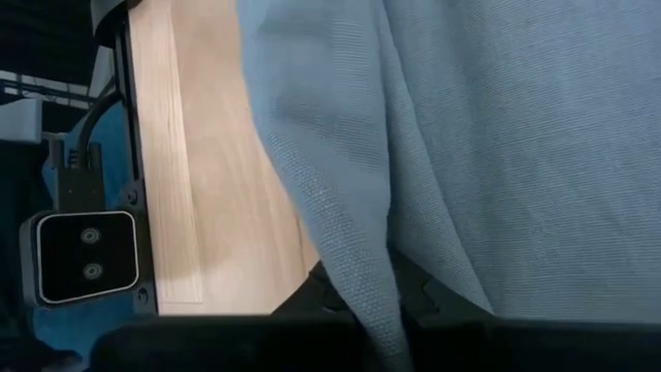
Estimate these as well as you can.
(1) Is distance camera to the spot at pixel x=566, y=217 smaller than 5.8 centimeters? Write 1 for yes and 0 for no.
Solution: 0
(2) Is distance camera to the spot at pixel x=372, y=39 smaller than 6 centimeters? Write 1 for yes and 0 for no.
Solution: 0
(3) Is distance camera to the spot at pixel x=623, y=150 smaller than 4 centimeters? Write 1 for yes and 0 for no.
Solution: 0
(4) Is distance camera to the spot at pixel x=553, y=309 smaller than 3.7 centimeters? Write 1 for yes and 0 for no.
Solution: 0
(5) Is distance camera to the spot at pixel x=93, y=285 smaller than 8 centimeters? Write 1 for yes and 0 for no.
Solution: 0
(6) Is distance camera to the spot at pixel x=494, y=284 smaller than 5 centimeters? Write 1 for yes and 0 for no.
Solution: 0
